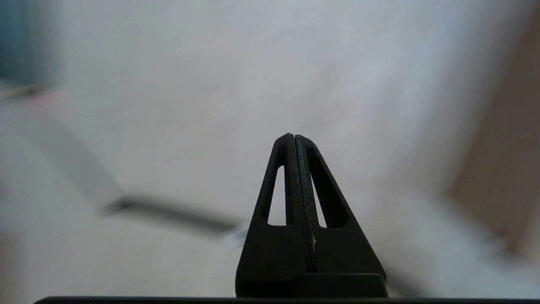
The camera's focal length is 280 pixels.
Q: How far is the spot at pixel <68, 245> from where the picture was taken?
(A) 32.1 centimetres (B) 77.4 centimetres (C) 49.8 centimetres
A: (C) 49.8 centimetres
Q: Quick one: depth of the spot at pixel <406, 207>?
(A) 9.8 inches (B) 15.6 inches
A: (B) 15.6 inches
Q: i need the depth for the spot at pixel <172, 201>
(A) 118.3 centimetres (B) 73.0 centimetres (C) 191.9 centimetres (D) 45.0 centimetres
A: (D) 45.0 centimetres
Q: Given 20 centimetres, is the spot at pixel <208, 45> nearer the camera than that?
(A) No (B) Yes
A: (A) No
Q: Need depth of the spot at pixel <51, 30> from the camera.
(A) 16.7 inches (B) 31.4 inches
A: (A) 16.7 inches
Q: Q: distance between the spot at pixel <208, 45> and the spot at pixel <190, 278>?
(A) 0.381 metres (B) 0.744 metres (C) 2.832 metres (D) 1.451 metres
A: (A) 0.381 metres
